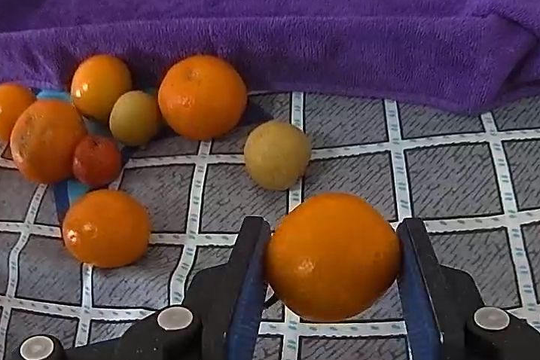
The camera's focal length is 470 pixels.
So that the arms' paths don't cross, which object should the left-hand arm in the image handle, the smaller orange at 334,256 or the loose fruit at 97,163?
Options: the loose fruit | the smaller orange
the loose fruit
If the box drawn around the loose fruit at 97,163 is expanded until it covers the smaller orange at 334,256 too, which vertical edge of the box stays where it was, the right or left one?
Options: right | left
left
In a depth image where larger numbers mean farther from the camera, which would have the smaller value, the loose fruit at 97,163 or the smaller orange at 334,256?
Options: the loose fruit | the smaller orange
the smaller orange
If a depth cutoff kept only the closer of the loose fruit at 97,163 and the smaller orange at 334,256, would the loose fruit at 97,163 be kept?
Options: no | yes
no
